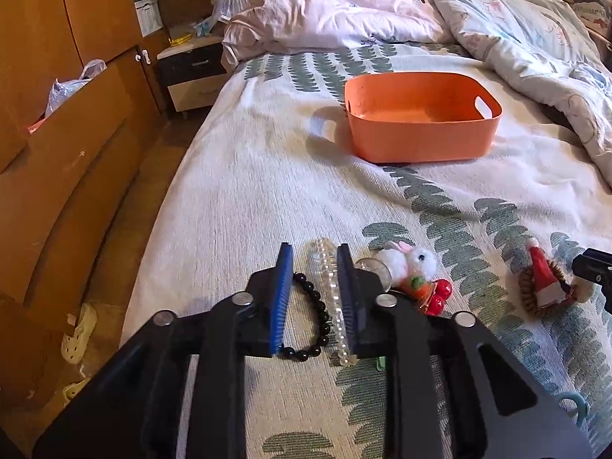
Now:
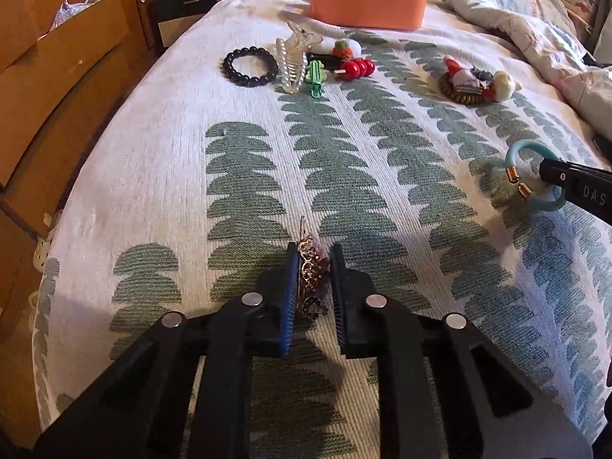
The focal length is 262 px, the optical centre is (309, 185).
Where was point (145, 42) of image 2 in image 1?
[156, 107]
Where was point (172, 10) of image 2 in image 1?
[181, 73]
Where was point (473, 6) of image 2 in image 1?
[521, 72]
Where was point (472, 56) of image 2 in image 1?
[551, 206]
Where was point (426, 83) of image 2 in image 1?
[505, 291]
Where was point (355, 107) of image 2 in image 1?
hidden
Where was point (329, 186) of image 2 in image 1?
out of view
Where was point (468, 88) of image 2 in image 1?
[550, 305]
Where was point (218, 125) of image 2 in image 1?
[272, 433]
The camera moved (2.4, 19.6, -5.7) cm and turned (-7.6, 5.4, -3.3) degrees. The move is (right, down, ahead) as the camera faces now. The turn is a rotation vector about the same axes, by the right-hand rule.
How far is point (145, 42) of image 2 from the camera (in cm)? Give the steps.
In image 1: (156, 107)
Lens distortion: too large to triangulate
Depth ≈ 115.2 cm
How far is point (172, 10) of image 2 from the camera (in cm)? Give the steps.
In image 1: (181, 73)
Lens distortion: too large to triangulate
Depth ≈ 106.6 cm
